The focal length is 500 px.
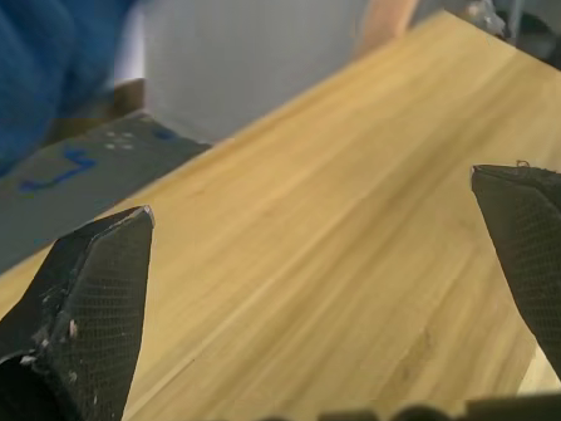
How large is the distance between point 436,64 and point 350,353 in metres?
0.321

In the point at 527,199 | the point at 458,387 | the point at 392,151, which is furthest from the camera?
the point at 392,151

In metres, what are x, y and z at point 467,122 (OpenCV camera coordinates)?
(0.155, -0.073, 0.405)

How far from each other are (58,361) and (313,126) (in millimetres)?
307

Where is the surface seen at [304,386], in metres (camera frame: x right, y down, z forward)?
(0.011, 0.080, 0.231)

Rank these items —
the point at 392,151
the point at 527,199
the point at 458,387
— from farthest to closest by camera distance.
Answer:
the point at 392,151
the point at 458,387
the point at 527,199

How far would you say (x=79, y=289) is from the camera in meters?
0.071

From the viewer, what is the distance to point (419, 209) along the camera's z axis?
0.321 m

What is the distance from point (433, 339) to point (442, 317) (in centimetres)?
1.6

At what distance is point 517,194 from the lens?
3.52 inches

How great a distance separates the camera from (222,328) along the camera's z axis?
9.49 inches

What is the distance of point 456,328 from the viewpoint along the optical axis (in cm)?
26.4

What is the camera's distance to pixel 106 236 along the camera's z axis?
0.272 feet

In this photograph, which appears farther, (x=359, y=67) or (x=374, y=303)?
(x=359, y=67)

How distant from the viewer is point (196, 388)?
22.1cm

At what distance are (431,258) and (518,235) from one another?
209mm

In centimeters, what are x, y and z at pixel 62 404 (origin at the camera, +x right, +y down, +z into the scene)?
(-2.9, 2.5, 6.6)

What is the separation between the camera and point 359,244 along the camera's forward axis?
0.953ft

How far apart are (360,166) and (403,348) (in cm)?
13.2

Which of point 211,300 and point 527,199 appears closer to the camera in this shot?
point 527,199

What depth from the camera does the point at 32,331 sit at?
0.063m

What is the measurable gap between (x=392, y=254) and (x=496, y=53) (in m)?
0.335

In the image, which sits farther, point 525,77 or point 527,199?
point 525,77
